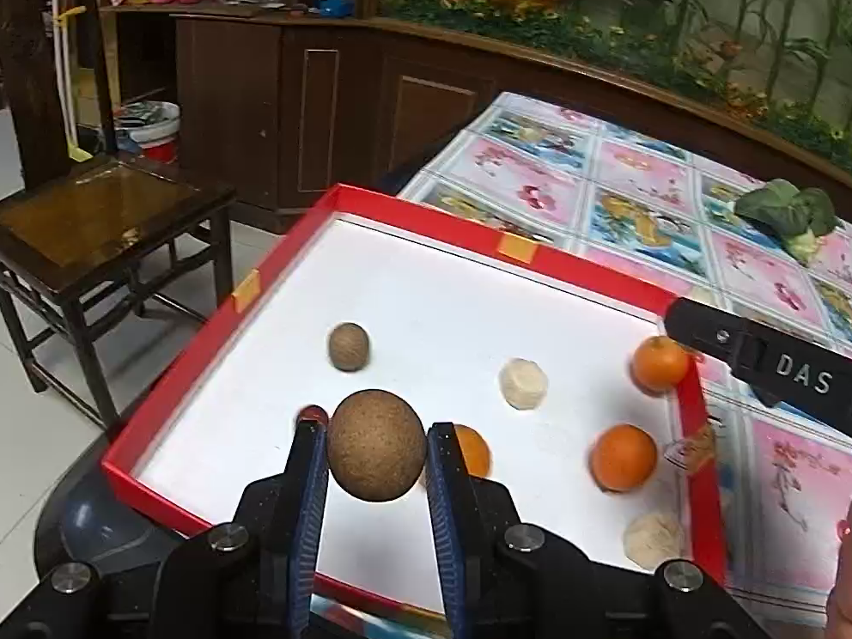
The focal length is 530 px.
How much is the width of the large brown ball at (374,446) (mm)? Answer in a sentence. The width across the large brown ball at (374,446) works out to 22 millimeters.
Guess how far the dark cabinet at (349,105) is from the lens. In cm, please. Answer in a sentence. The depth of the dark cabinet at (349,105) is 154.4 centimeters.
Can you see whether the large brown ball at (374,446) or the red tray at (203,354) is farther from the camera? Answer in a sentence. Comparing the red tray at (203,354) and the large brown ball at (374,446), the more distant object is the red tray.
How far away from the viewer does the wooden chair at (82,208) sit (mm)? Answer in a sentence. The distance from the camera to the wooden chair at (82,208) is 891 millimeters.
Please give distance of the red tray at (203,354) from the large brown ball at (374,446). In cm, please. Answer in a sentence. The distance separating the red tray at (203,354) and the large brown ball at (374,446) is roughly 15.6 centimeters.
